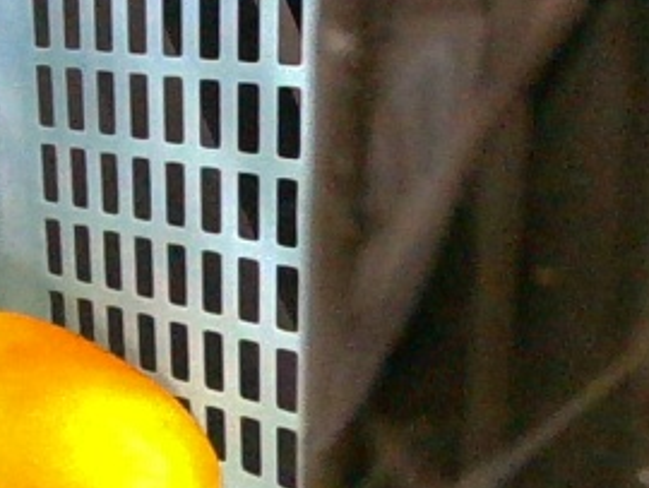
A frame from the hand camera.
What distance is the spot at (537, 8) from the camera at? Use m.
approx. 0.06 metres

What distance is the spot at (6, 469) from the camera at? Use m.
approx. 0.30 metres

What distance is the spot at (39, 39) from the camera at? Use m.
approx. 0.34 metres

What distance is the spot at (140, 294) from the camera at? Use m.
approx. 0.34 metres

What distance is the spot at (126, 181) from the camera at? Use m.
approx. 0.33 metres

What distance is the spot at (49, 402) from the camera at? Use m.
approx. 0.30 metres

